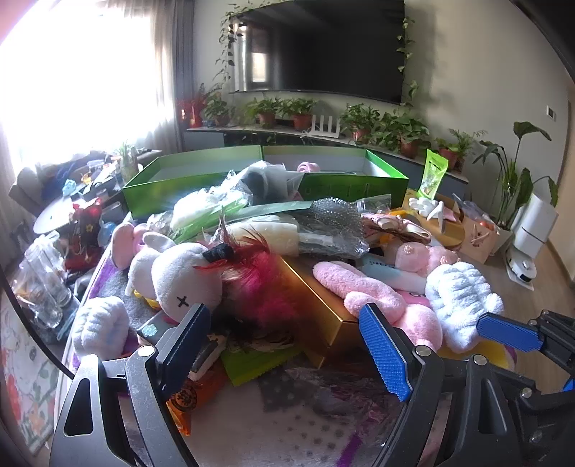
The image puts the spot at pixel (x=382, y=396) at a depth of twelve centimetres.
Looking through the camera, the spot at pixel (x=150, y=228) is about twenty-six centimetres away.
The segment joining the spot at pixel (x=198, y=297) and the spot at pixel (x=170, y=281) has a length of two centimetres.
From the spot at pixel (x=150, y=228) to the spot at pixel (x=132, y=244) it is four centimetres.
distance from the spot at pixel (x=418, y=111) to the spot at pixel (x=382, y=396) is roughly one hundred seventy-six centimetres
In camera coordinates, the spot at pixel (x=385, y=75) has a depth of one hundred ten centimetres.
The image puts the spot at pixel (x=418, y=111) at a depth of one hundred eighteen centimetres.
